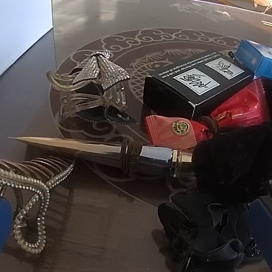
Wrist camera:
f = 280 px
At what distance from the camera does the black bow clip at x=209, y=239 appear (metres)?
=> 0.130
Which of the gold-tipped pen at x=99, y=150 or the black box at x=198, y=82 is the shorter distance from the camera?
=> gold-tipped pen
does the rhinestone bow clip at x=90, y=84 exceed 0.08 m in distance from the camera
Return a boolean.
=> True
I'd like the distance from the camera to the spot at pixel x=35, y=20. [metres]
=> 0.317
